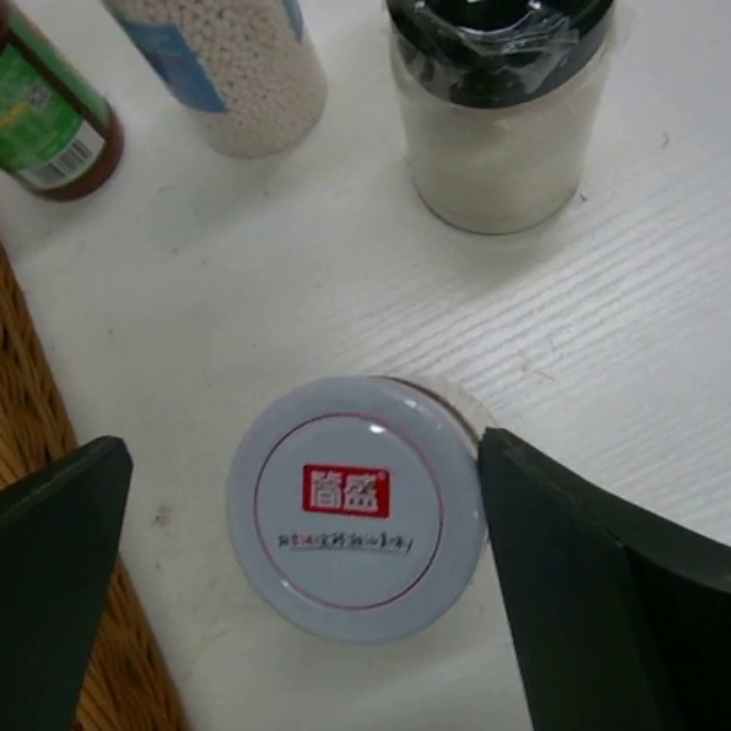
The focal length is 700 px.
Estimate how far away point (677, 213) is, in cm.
25.1
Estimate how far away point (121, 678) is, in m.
0.23
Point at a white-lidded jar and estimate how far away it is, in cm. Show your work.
Position in the image: (358, 505)
Opposite edges: (350, 641), (362, 377)
Span in the image = √((362 - 350)² + (641 - 377)²) = 264 px
Real span ≈ 5.9 cm
Depth = focal length × real span / span in the image = 700 × 5.9 / 264 = 15.6 cm
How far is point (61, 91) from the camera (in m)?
0.26
